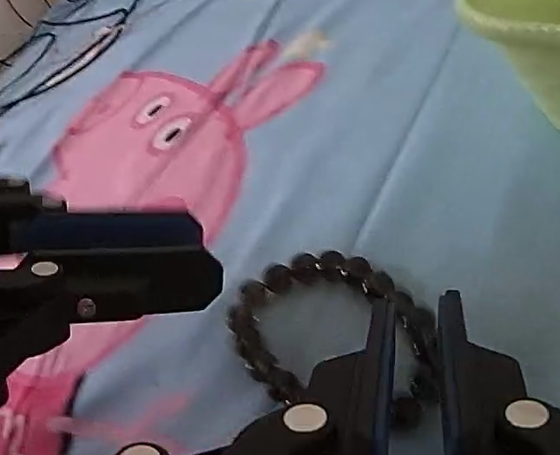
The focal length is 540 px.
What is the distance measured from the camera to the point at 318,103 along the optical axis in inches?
9.35

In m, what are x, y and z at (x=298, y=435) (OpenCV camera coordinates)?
(0.002, 0.031, 0.076)

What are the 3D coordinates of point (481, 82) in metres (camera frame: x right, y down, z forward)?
(0.080, -0.059, 0.197)

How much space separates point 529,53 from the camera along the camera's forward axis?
0.128m

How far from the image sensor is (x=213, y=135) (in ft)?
0.857

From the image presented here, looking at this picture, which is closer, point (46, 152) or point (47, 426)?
point (47, 426)

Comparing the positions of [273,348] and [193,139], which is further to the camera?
[193,139]

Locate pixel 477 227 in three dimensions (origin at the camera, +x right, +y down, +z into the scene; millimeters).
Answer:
(59, 0, 152)

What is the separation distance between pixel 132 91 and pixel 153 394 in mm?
246

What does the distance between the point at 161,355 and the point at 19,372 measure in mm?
86

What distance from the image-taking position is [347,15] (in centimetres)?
29.0

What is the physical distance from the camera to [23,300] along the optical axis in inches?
4.36

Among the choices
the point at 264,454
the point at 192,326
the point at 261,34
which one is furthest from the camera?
the point at 261,34

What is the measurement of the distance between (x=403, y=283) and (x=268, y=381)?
0.049 metres

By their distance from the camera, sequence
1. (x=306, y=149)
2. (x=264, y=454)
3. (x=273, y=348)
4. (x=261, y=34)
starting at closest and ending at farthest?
(x=264, y=454)
(x=273, y=348)
(x=306, y=149)
(x=261, y=34)

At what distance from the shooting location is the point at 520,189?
15.3 centimetres

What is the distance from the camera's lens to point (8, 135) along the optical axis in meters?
0.439

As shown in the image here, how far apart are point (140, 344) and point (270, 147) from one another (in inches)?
3.95

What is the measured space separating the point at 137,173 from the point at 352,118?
11.9 centimetres

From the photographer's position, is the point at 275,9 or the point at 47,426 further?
the point at 275,9

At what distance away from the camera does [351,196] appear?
187mm

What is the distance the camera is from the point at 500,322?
0.129 m

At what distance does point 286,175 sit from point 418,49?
0.090 m
